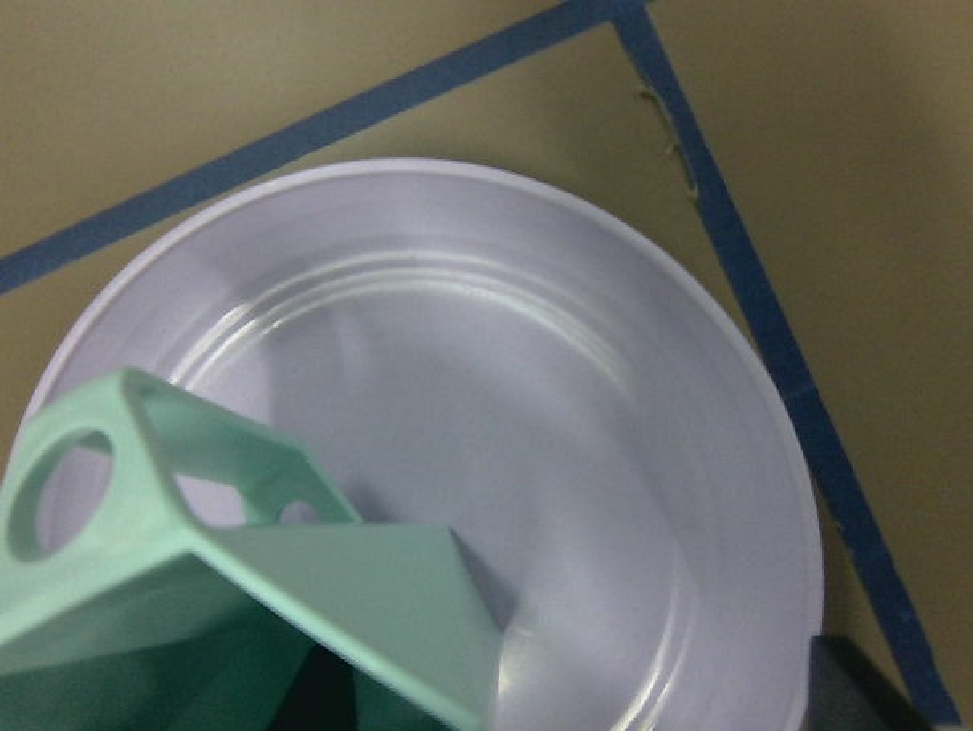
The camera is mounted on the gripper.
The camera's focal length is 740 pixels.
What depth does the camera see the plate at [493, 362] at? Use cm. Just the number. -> 20
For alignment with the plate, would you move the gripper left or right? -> left
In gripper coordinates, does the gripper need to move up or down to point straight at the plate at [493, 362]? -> up
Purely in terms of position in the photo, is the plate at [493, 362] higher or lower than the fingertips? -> higher
